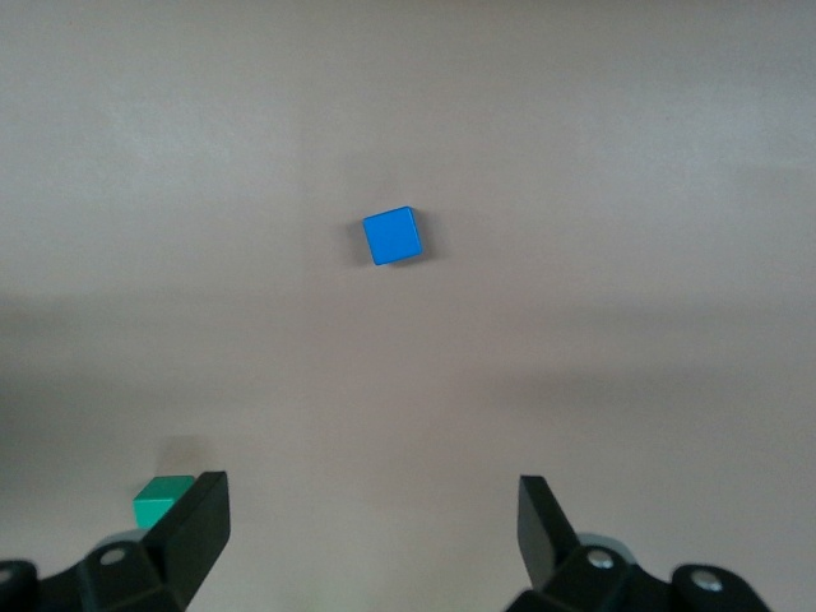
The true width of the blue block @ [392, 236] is 5 cm.
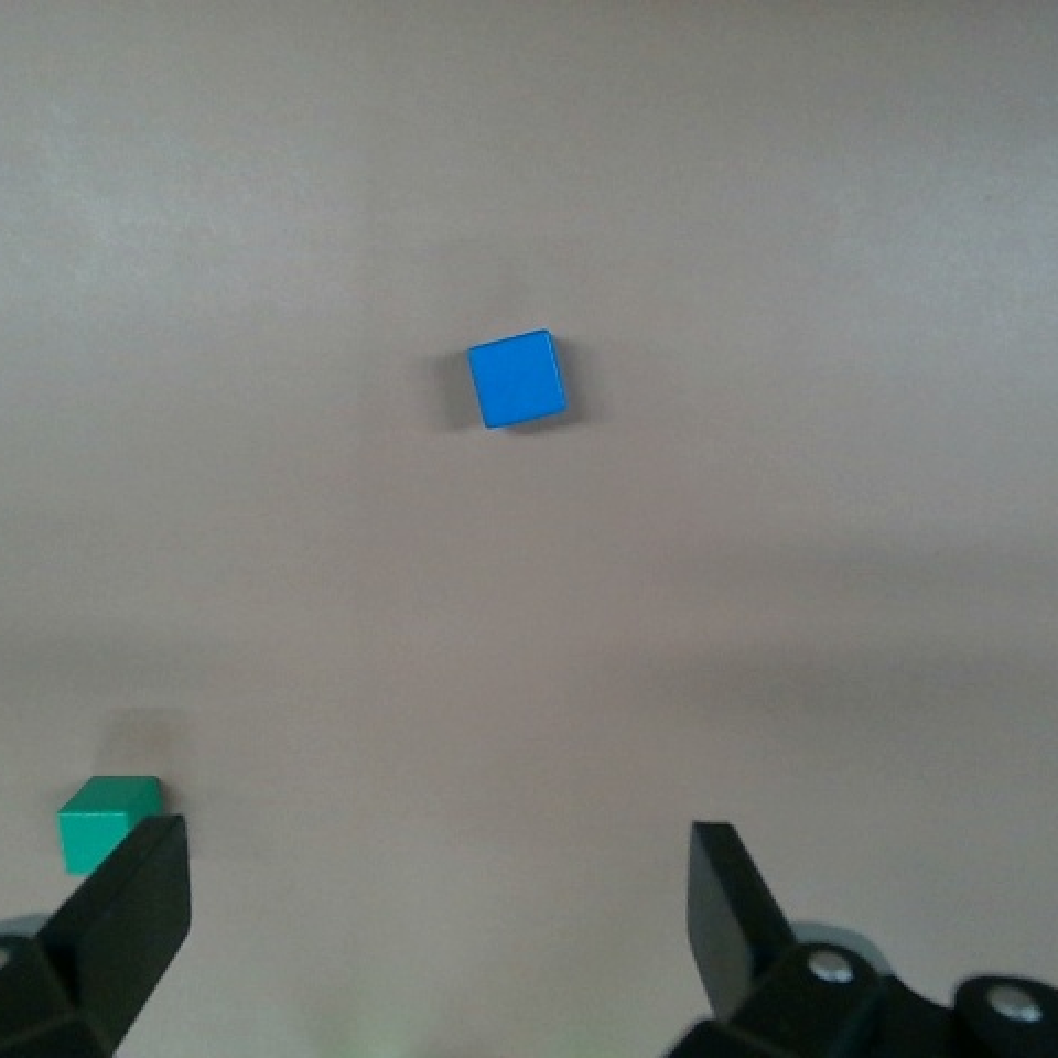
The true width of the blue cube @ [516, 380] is 5 cm.
